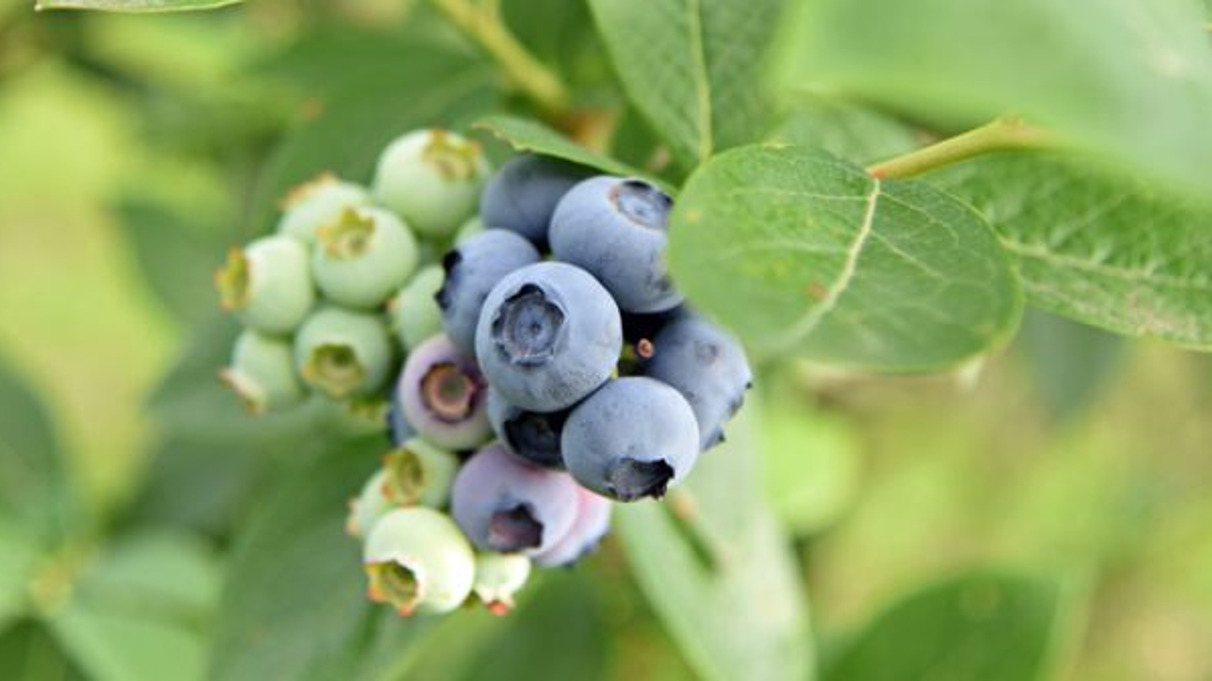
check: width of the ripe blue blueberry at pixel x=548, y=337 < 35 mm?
Yes.
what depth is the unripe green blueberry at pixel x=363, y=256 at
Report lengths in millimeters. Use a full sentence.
The range from the camera to the unripe green blueberry at pixel x=363, y=256 is 264 mm.
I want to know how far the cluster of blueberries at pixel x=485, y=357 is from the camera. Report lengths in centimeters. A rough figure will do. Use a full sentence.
The depth of the cluster of blueberries at pixel x=485, y=357 is 23 cm.
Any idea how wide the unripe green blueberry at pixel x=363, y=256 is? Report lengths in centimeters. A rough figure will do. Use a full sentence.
The breadth of the unripe green blueberry at pixel x=363, y=256 is about 1 cm.
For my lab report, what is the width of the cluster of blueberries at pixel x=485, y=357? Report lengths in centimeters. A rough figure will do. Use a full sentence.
The width across the cluster of blueberries at pixel x=485, y=357 works out to 5 cm.
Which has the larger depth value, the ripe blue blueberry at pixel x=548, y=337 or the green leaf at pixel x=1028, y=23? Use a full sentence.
For the ripe blue blueberry at pixel x=548, y=337 versus the green leaf at pixel x=1028, y=23, the deeper object is the ripe blue blueberry.
